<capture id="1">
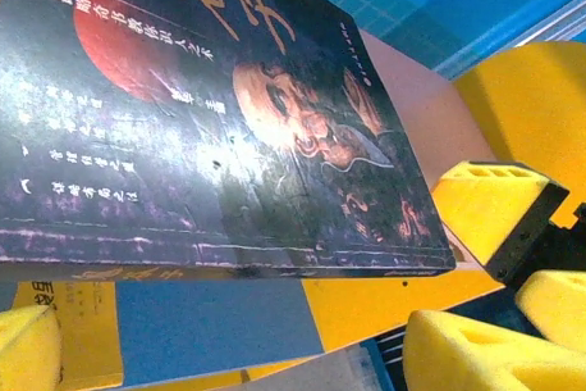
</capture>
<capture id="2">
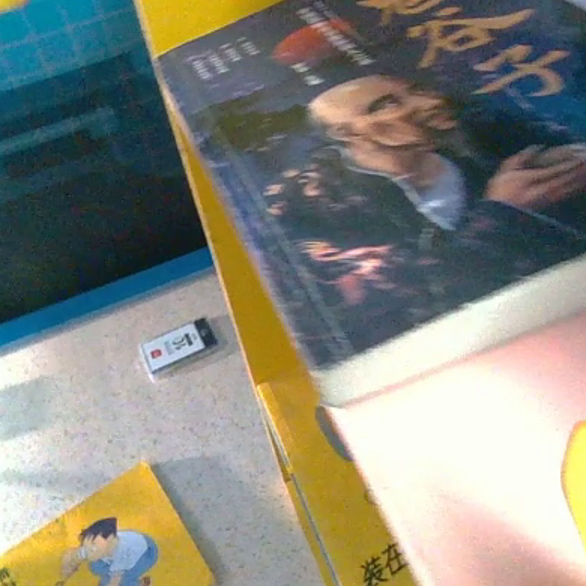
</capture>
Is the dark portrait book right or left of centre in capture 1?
left
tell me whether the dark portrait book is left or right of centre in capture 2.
right
